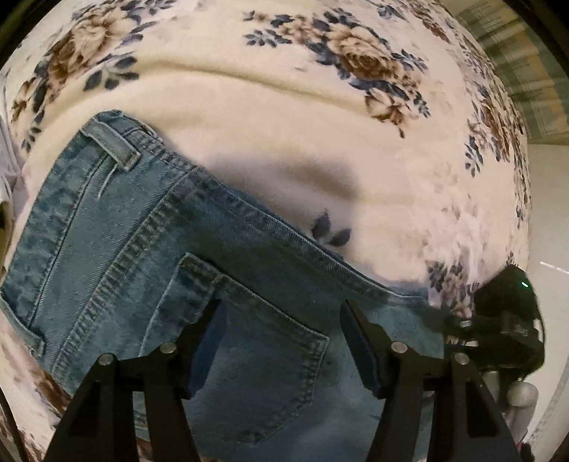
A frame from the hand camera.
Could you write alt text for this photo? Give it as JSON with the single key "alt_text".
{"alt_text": "Black gripper fingers over a pair of blue jeans lying on a cream fabric with brown and dark blue flowers."}

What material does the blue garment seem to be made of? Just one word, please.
Denim

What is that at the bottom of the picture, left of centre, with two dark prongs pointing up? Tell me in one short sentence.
It looks like one of the gripper's black fingers, with a forked tip.

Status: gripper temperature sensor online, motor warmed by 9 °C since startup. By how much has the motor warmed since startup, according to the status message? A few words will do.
By 9 °C

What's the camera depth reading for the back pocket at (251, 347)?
145 mm

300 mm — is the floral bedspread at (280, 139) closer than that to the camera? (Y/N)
Y

